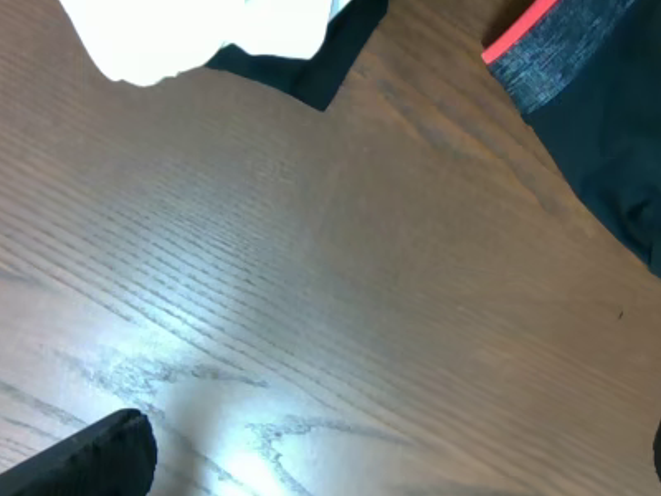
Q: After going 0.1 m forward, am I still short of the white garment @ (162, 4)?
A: Yes.
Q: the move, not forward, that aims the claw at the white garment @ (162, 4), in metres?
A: left by 0.113, up by 0.064
